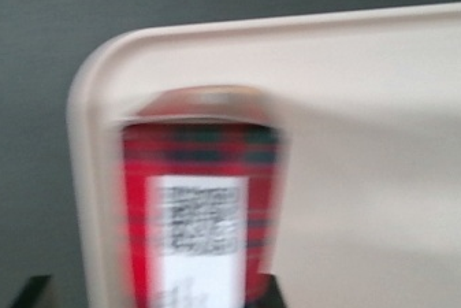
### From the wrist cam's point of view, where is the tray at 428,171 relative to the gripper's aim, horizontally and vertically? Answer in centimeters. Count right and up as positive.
(+11.2, +2.3)

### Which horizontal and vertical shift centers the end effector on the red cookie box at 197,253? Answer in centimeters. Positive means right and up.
(+1.4, +2.6)

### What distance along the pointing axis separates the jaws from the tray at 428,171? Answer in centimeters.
5.8

